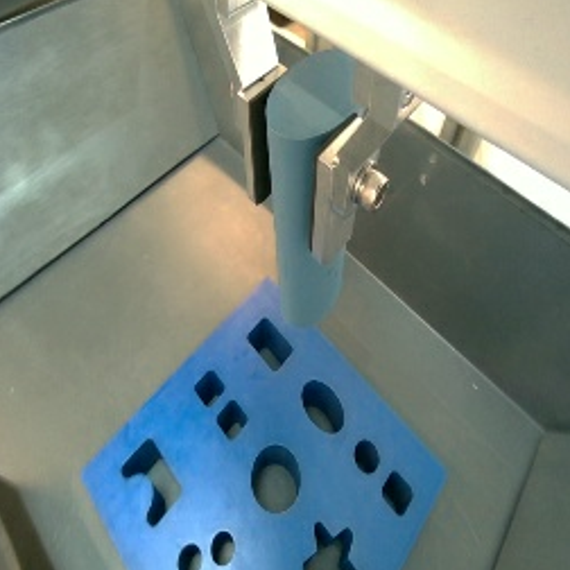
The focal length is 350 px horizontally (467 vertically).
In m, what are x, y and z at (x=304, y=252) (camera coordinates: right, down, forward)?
(0.008, -0.010, 0.148)

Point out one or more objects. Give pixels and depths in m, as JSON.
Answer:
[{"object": "peg", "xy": [304, 268], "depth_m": 0.155}]

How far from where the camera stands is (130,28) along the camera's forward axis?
1.379ft

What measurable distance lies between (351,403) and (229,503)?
13.0 centimetres

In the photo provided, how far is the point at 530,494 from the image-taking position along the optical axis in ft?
1.130

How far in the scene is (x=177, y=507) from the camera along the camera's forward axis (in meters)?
0.291

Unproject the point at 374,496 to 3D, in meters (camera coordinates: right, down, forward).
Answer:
(0.077, 0.137, 0.303)

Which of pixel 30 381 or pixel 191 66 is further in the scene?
pixel 191 66

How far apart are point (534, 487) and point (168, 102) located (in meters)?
0.557

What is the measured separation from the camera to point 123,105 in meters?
0.448

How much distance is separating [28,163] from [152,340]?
0.205m

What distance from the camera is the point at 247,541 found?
28.3cm

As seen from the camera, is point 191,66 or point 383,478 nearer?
point 383,478

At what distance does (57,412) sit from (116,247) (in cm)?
17.5

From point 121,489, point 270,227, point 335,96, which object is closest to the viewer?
point 335,96

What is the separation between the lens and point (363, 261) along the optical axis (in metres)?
0.470

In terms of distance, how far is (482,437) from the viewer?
1.251 feet

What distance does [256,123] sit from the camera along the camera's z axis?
0.136 m
